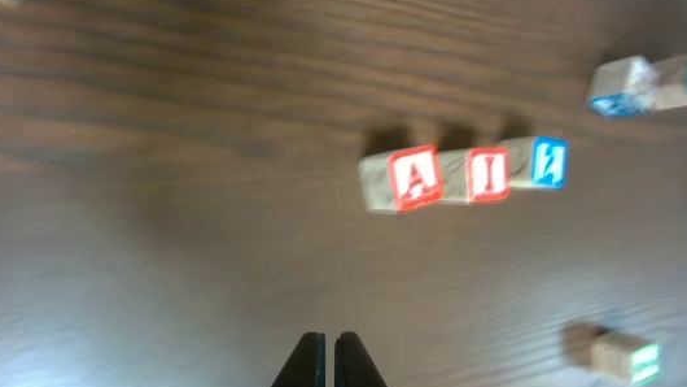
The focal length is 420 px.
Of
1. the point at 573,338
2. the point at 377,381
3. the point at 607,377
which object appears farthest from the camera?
the point at 607,377

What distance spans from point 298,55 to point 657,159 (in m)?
0.34

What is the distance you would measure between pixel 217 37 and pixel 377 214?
0.13 meters

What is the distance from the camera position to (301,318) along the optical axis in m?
0.23

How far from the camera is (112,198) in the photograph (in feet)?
0.60

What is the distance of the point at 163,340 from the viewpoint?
0.632ft

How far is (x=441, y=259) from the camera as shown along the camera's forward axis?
269 mm

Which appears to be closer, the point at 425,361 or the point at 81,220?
the point at 81,220

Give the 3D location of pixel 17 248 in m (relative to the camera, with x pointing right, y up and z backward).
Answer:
(-0.134, -0.023, -0.166)

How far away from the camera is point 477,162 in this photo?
0.790 ft

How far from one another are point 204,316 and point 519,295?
0.22 m

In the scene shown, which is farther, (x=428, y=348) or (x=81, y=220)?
(x=428, y=348)

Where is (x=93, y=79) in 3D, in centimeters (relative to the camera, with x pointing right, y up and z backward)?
(-10.8, 4.9, -17.9)

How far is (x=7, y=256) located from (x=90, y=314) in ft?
0.13

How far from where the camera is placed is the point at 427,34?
10.31 inches

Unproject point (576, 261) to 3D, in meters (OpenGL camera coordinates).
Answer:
(0.181, -0.053, -0.331)

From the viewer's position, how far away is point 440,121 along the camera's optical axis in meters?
0.27

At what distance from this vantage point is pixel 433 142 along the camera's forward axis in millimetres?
265

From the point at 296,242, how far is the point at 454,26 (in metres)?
0.17

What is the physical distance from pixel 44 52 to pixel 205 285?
122mm

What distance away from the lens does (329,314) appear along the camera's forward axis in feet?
0.77

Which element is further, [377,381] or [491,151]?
[491,151]

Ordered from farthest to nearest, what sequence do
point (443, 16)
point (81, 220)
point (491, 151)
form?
point (443, 16)
point (491, 151)
point (81, 220)
